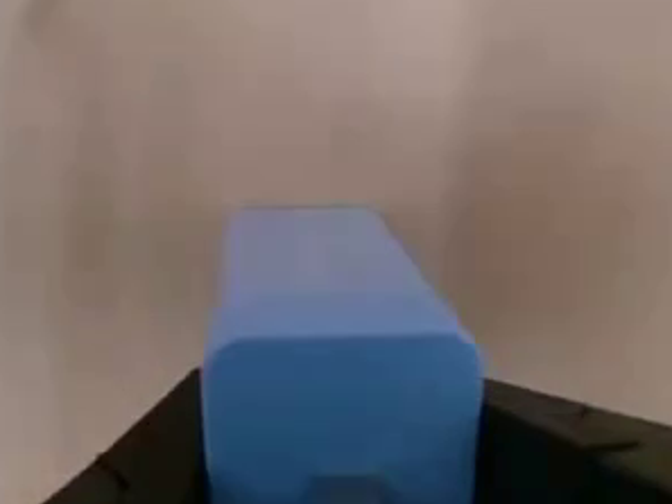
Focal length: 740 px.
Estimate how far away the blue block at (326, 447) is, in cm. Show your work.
Real span ~ 2.8 cm
Opposite edges: (204, 447), (476, 447)
Apparent span = 476 - 204 = 272 px
Depth = focal length * real span / apparent span = 740 * 2.8 / 272 = 7.6 cm
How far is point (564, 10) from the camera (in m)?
0.112
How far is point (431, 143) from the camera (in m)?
0.119
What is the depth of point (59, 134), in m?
0.118
